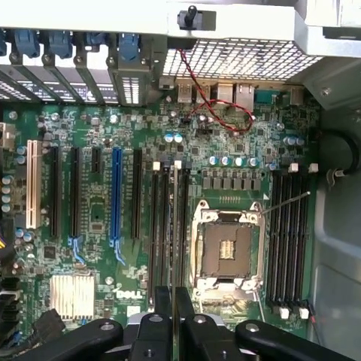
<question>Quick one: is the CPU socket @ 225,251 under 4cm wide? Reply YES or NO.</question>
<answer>NO.</answer>
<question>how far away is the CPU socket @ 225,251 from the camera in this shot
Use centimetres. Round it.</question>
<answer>31cm.</answer>
